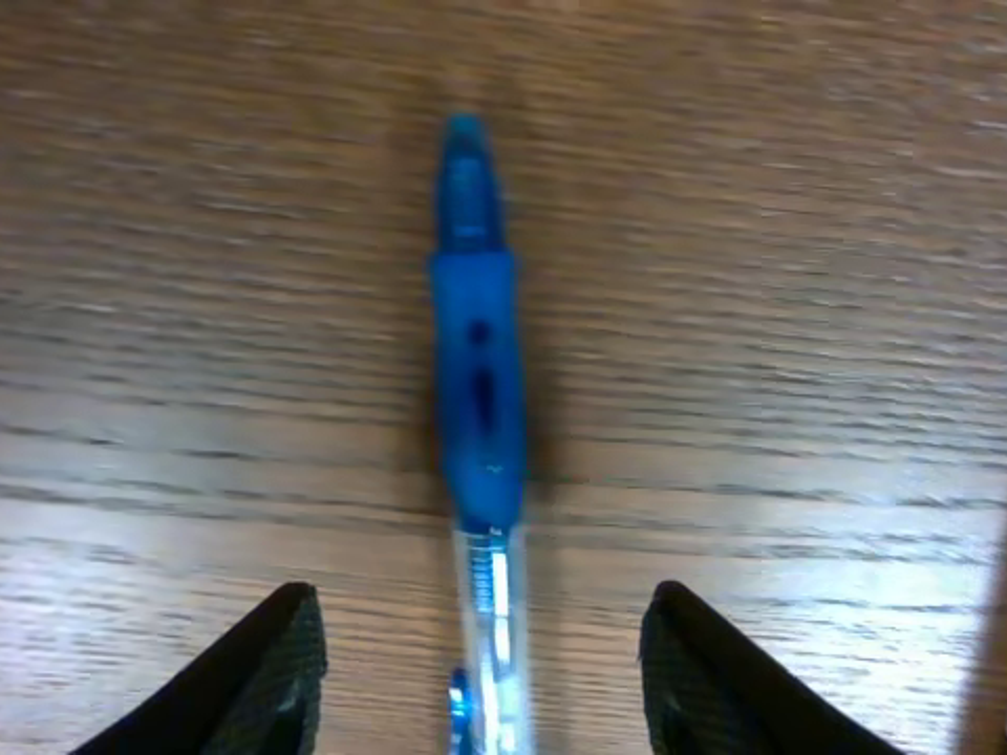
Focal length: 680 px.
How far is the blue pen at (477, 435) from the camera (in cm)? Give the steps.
Physical size: about 1.2 cm
Opposite edges: (442, 437), (526, 433)
Size in pixels = sqrt((526 - 442)^2 + (437 - 433)^2) = 84 px
Depth = focal length * physical size / size in pixels = 680 * 1.2 / 84 = 9.7 cm
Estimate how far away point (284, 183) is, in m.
0.094
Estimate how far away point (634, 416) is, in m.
0.105
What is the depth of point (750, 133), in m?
0.092
